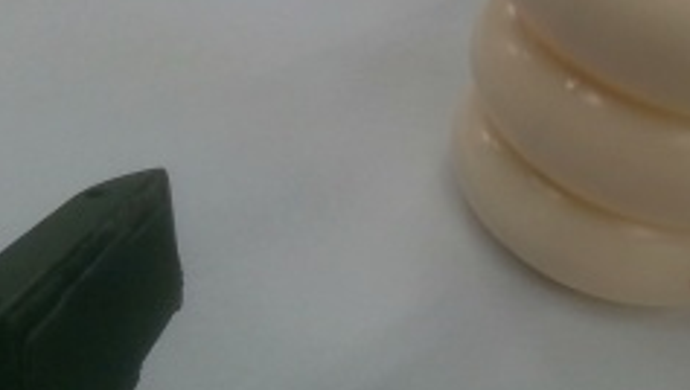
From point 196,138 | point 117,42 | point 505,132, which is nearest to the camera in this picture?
point 505,132

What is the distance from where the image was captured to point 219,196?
19.9 cm

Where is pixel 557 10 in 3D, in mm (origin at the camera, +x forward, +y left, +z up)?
(127, -45, 39)

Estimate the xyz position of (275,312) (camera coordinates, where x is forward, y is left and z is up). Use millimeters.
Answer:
(174, 18, -31)

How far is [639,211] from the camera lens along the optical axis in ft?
0.471

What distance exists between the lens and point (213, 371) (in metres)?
0.163

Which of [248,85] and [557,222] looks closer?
[557,222]

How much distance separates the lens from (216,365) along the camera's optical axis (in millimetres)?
164

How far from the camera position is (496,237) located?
193 millimetres

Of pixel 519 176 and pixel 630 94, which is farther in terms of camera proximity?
pixel 519 176

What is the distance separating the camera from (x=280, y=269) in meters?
0.183

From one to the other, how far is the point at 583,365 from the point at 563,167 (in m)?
0.057

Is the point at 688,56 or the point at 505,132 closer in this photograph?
the point at 688,56

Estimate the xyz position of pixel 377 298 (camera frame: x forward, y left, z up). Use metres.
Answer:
(0.178, -0.009, -0.029)

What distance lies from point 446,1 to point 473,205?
13.2cm

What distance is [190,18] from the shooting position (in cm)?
25.9

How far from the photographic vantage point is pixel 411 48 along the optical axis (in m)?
0.255

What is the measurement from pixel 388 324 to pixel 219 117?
0.313ft

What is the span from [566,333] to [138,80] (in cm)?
16.8

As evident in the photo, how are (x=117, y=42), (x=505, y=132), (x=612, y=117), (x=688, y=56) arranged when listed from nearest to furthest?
(x=688, y=56)
(x=612, y=117)
(x=505, y=132)
(x=117, y=42)

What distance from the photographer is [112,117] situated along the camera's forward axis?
0.718 feet

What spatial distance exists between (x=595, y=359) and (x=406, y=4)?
173mm

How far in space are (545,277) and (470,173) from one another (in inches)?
1.51
